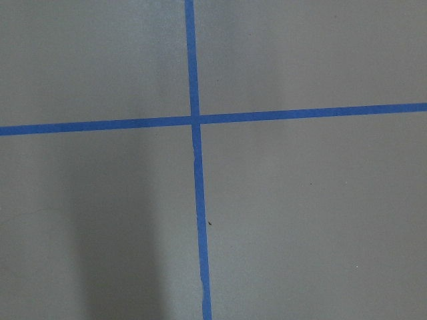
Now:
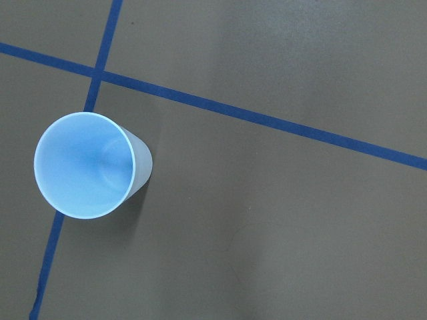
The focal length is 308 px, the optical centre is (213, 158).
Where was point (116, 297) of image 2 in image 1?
out of view
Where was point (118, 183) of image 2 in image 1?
out of view
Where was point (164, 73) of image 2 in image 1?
out of view
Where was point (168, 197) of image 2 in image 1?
out of view
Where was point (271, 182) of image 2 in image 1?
[5, 178]
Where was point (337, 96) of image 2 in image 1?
[32, 90]
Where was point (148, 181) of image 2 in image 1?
out of view
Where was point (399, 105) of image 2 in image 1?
[84, 80]
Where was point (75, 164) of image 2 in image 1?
out of view
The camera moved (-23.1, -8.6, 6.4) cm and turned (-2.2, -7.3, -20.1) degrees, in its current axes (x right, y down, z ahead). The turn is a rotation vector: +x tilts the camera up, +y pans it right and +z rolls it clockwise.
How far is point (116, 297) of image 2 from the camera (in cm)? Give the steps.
In image 1: out of view, so can't triangulate
Depth ≈ 31.2 cm
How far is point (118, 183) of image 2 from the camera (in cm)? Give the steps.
In image 1: out of view, so can't triangulate
Depth ≈ 30.4 cm
